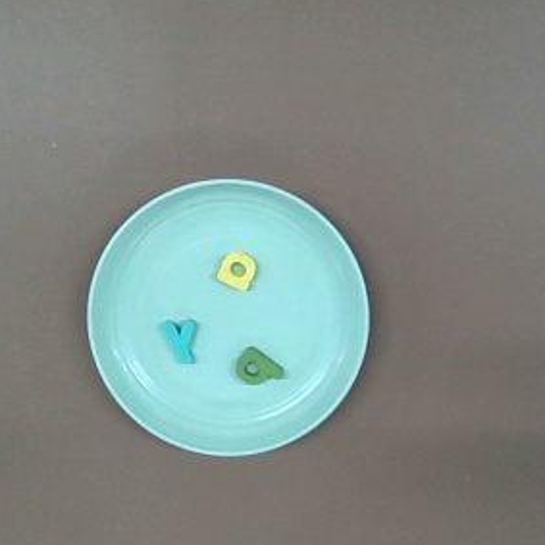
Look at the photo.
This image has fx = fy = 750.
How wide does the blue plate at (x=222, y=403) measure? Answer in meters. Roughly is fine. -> about 0.20 m
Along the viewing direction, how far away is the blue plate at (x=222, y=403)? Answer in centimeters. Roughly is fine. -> about 56 cm
